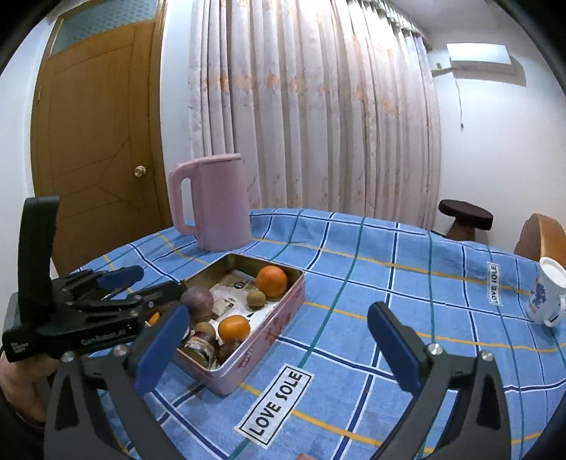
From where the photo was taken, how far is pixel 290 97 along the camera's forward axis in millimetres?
1042

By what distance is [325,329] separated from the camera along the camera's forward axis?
260 millimetres

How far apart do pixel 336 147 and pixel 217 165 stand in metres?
1.09

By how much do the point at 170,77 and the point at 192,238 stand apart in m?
0.95

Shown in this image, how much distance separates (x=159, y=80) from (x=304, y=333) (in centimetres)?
128.5

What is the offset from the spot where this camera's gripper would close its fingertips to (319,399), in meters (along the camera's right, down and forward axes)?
(0.041, 0.117, 0.039)

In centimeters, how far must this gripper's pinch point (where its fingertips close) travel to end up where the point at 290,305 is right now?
15.1

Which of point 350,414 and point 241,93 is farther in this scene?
point 241,93

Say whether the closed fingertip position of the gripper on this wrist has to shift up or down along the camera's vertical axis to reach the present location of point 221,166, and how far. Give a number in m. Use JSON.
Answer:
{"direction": "up", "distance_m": 0.195}

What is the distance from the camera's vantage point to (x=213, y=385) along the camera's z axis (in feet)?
0.56

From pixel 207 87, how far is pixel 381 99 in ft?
4.20

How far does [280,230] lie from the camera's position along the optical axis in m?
0.53

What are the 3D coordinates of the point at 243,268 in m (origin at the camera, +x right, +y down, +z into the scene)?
(-0.059, 0.046, 0.380)

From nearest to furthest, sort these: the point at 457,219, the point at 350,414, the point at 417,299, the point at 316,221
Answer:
the point at 350,414, the point at 417,299, the point at 316,221, the point at 457,219

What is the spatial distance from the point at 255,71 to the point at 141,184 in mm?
867

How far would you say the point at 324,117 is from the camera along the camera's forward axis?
45.13 inches

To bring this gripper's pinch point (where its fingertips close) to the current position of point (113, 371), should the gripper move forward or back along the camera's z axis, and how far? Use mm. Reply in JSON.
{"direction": "back", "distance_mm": 79}

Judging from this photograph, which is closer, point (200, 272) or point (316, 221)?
point (200, 272)

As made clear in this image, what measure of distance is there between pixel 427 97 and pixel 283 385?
261.4 centimetres

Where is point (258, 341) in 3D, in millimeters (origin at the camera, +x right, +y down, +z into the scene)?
(-19, 105, 214)

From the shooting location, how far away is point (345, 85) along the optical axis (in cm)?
112.0

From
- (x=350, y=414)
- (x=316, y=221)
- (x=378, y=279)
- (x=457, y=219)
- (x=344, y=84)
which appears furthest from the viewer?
(x=457, y=219)

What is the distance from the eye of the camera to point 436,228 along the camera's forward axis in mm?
2074

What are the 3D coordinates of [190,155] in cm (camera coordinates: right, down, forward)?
(-40.2, -40.9, 90.8)

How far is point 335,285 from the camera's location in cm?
34.6

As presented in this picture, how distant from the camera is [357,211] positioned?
144.6 cm

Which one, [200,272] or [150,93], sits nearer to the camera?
[200,272]
